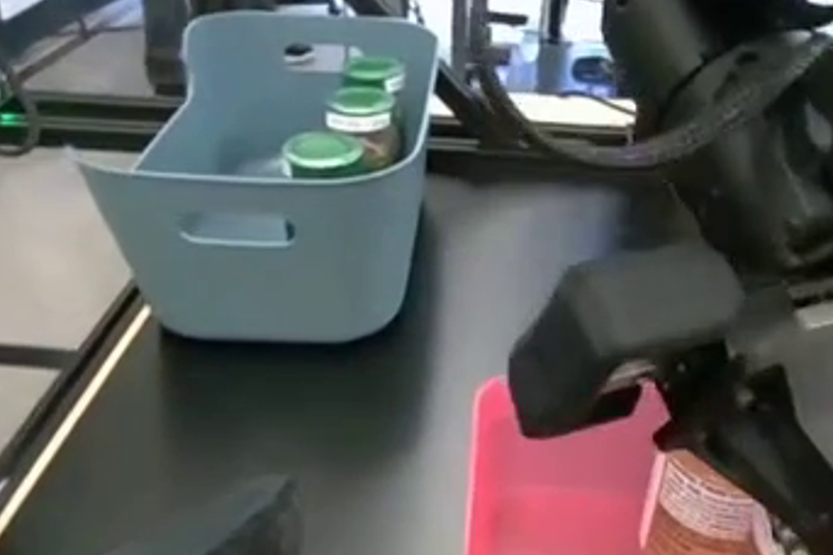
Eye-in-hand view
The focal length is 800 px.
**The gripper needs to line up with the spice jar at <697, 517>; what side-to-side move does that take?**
Right 5.3 cm

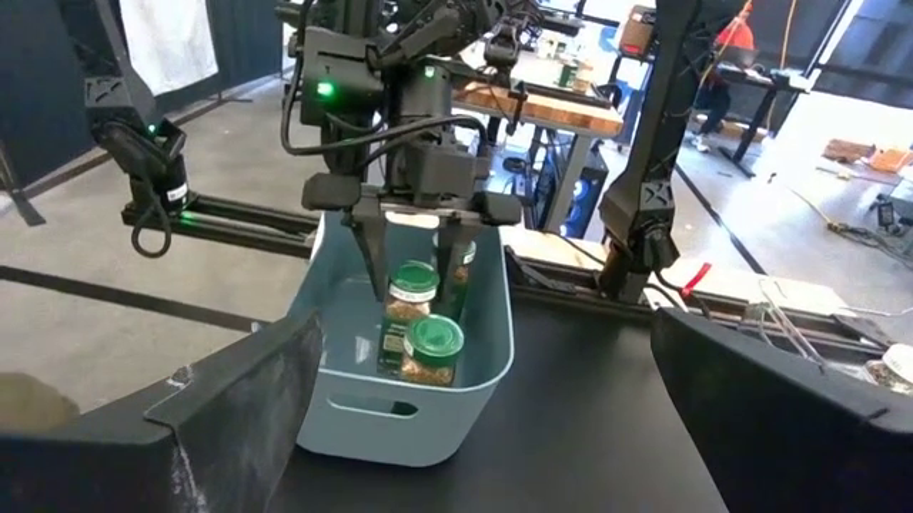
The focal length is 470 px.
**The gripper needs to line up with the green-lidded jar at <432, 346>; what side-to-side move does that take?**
Left 2.7 cm

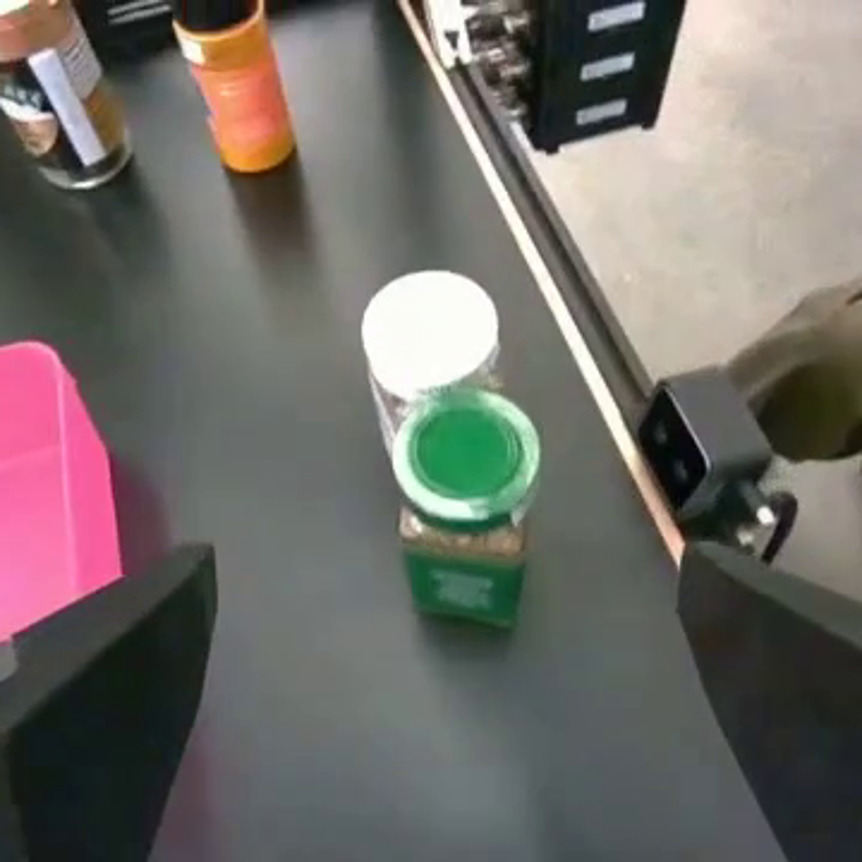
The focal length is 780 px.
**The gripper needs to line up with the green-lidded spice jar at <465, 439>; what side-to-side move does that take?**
Right 1.5 cm

